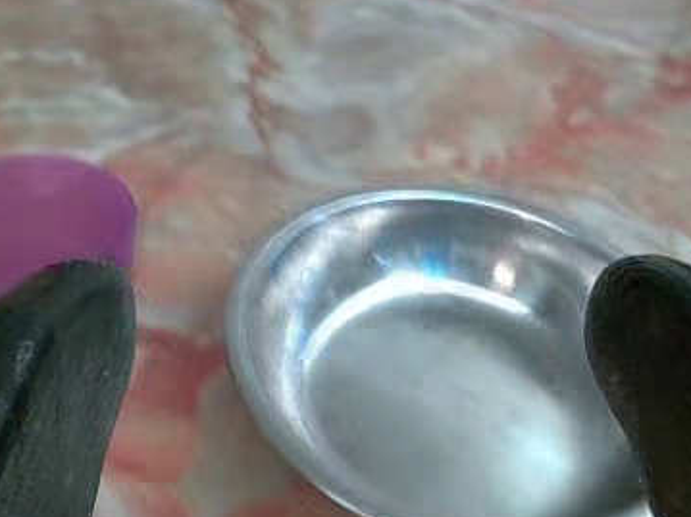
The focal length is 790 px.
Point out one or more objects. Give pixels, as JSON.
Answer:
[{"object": "purple cup", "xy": [16, 227]}]

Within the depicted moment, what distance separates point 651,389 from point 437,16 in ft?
1.868

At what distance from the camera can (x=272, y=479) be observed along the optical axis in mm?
272

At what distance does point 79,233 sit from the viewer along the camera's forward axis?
0.244m

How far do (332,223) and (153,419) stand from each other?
10.4 centimetres

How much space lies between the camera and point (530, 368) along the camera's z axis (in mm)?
321

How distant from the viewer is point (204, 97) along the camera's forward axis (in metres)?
0.471

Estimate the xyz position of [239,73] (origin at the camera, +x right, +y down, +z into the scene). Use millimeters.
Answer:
(-69, -120, 501)

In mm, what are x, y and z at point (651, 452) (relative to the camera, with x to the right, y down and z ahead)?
(35, 22, 90)

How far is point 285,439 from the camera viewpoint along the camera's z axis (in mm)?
245

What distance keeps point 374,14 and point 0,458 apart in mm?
587

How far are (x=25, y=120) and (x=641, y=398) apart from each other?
1.344ft

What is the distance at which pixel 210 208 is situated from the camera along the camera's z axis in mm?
385

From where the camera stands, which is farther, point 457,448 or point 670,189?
point 670,189

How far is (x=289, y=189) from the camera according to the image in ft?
1.336

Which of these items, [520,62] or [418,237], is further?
[520,62]

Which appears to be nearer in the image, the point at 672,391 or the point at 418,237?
the point at 672,391

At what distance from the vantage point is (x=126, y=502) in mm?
258
